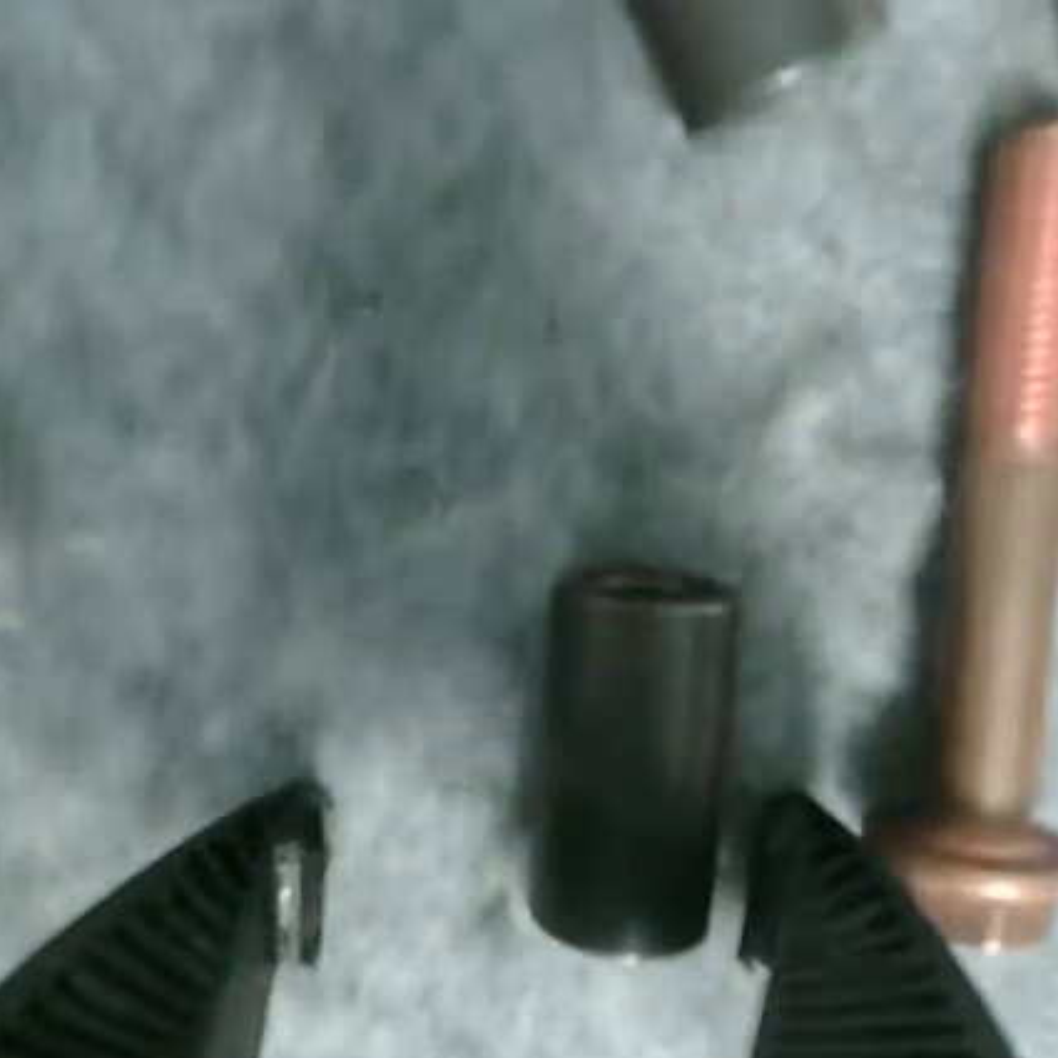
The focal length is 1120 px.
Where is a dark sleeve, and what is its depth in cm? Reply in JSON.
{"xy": [633, 760], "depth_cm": 10.1}
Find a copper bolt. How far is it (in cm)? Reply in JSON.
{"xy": [1004, 551], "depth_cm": 10.2}
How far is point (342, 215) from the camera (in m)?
0.101
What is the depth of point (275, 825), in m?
0.106
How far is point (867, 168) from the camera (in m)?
0.101
